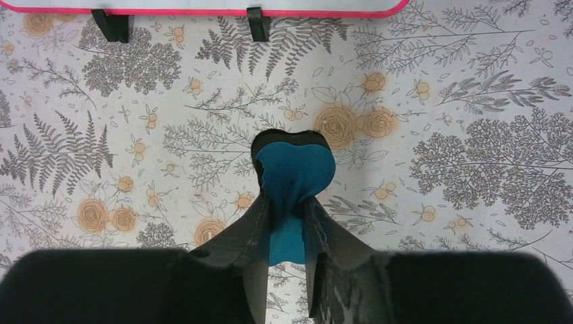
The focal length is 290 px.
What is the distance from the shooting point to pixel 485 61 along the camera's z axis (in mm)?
266

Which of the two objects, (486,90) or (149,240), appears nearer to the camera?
(486,90)

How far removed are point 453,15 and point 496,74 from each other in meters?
0.068

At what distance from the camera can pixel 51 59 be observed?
33.9 centimetres

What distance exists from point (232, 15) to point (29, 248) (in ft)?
1.190

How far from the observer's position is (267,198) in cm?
13.3

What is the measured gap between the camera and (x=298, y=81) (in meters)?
0.294

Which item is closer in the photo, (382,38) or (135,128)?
(382,38)

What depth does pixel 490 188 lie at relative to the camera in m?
0.267

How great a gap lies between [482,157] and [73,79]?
0.442 metres

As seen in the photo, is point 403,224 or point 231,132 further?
point 231,132

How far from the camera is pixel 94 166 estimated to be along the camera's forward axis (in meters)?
0.332

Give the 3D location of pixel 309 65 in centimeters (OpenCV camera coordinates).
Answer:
(2.0, -10.0, 29.2)

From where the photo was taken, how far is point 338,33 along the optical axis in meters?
0.286

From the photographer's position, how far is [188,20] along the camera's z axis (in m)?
0.311

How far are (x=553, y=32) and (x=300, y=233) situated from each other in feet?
0.968

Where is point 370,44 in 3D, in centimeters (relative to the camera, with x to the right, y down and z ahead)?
(7.9, -11.7, 28.2)

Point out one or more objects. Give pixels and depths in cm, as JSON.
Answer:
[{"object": "small soft blue eraser", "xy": [294, 169], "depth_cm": 13.0}]
